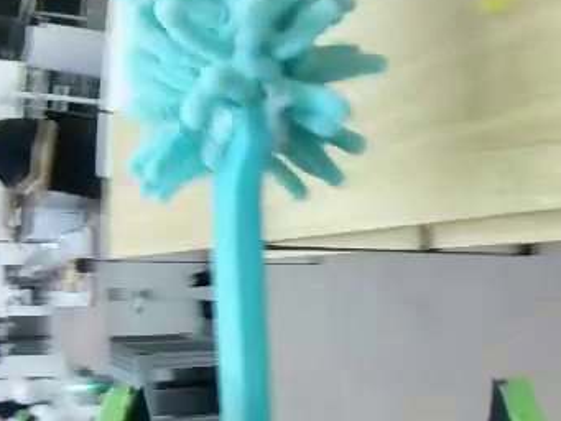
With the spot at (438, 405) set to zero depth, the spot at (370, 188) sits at -38.7 cm.
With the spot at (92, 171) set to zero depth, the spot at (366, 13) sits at -221.4 cm.
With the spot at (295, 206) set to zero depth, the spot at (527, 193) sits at -15.1 cm.
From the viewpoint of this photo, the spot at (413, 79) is 29.9 cm away.
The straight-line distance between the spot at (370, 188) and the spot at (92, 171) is 239.7 cm.
